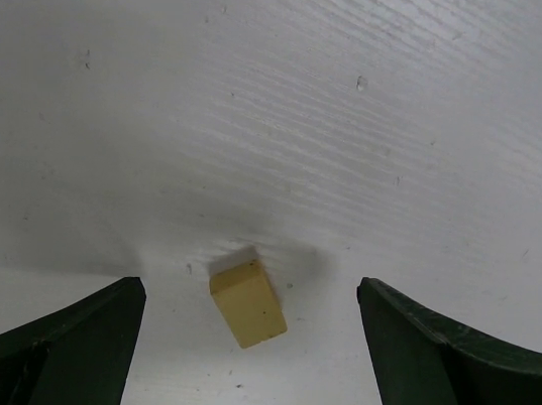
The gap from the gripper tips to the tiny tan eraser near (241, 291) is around 0.2 inches.
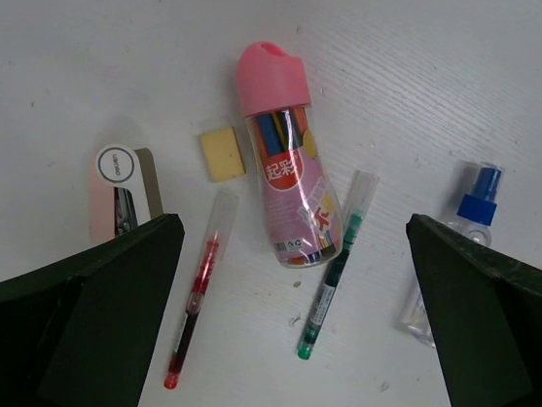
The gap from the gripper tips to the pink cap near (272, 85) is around 3.7 inches.
